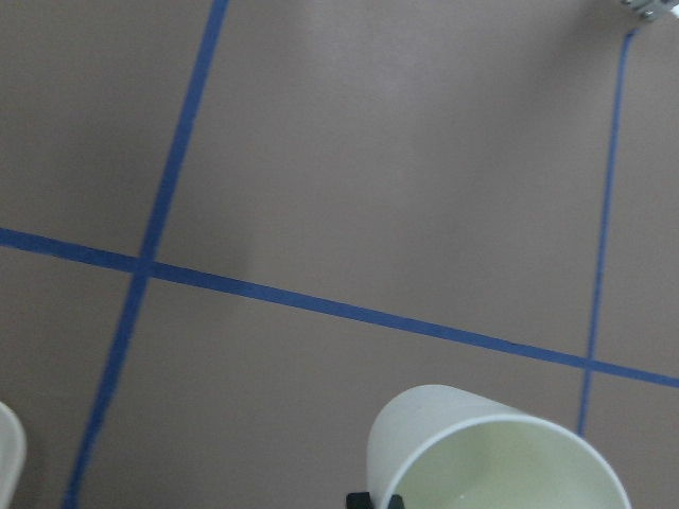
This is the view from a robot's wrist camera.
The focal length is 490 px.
Query: Depth of the spot at (245,365) from the viewer (cm)? No need to be exact. Digits only.
Result: 34
Query: Given 70 centimeters, is the spot at (470,298) nearer the camera than that?
Result: Yes.
Query: Judging from the image, how far is the spot at (675,127) from the spot at (255,387) (cm)? No need to be exact. Digits only.
Result: 62
Query: If I'm looking through this camera, how far away is the spot at (47,455) (cm)? No need to be exact. Digits only.
Result: 28
Query: Depth check: which is nearer the camera, the spot at (675,127) or the spot at (255,387)?
Result: spot at (255,387)
Query: Which has the larger distance to the camera, the spot at (295,158) or the spot at (460,360)?
Result: spot at (460,360)
